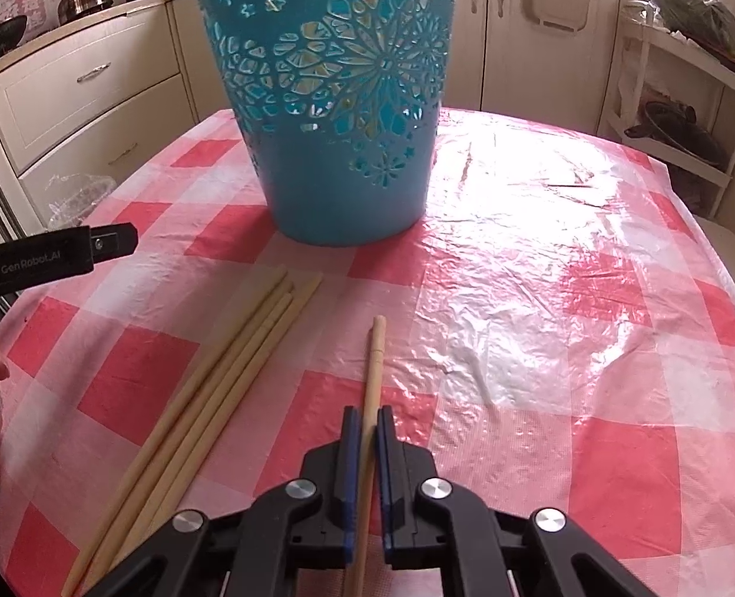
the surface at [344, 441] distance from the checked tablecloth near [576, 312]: 13.1 centimetres
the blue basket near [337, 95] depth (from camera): 13.4 centimetres
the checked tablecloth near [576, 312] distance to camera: 15.9 centimetres
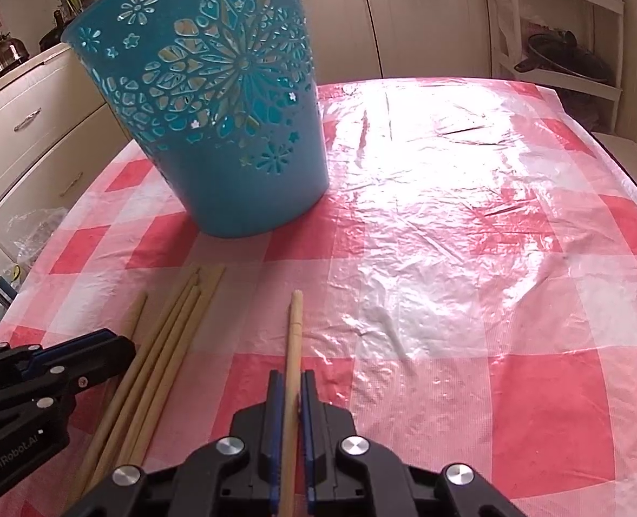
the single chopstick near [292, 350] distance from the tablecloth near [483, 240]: 11.3 centimetres
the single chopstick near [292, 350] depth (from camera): 13.7 centimetres
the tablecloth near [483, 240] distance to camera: 16.1 centimetres
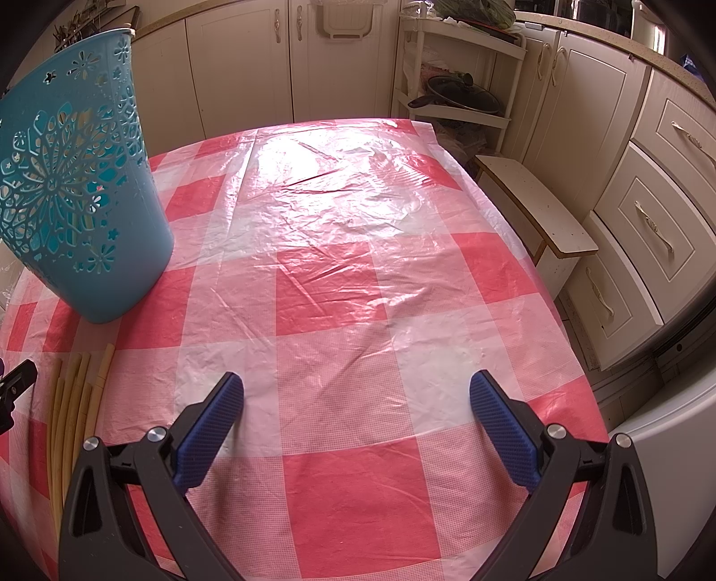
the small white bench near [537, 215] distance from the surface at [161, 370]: 66.6 centimetres
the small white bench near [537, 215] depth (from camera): 49.3 centimetres
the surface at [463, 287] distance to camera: 14.6 centimetres
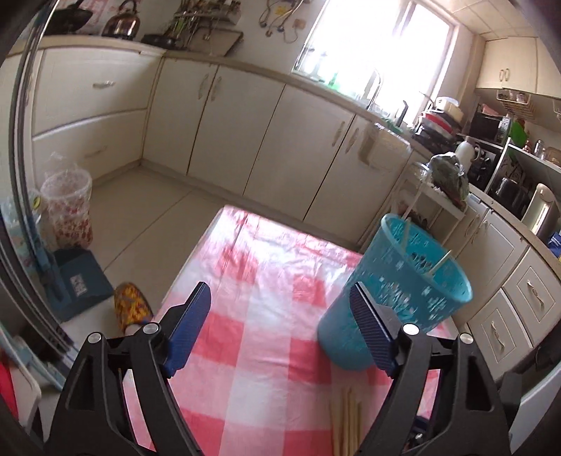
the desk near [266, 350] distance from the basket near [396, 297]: 14.2 centimetres
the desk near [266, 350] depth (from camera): 20.4 centimetres
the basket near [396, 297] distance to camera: 15.3 centimetres
